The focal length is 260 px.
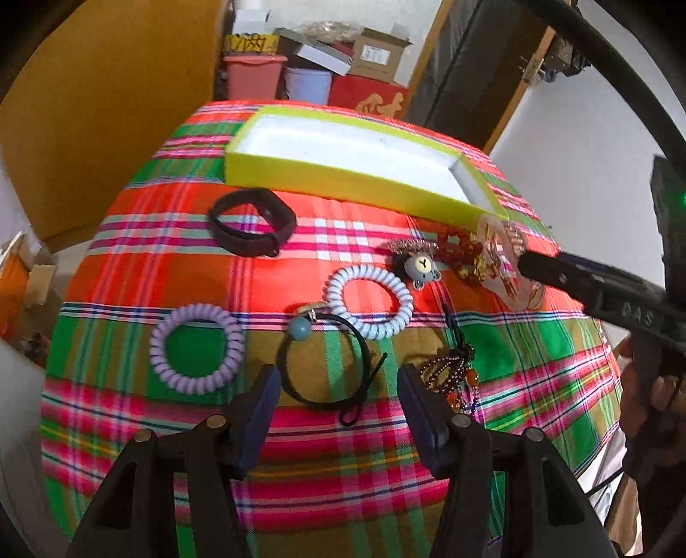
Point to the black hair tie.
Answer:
(326,365)

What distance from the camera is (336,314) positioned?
0.150 m

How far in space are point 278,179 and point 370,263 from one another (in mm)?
103

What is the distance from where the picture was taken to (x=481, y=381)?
15.3 cm

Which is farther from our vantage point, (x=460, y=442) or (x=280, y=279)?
(x=280, y=279)

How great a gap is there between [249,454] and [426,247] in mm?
180

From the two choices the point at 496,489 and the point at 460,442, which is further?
the point at 496,489

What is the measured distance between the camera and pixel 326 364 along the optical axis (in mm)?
140

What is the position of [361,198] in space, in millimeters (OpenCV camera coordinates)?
(18, -87, 217)

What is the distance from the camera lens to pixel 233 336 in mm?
128

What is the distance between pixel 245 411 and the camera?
0.079 metres

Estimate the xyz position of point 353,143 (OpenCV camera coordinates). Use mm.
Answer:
(17, -199, 293)

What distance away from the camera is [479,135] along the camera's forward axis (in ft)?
4.980

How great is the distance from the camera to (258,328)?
0.142 meters

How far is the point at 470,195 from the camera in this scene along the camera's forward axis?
0.936 feet

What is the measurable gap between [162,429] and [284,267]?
0.122 meters

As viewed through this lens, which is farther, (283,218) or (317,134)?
(317,134)

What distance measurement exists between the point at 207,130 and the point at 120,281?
24.2 cm
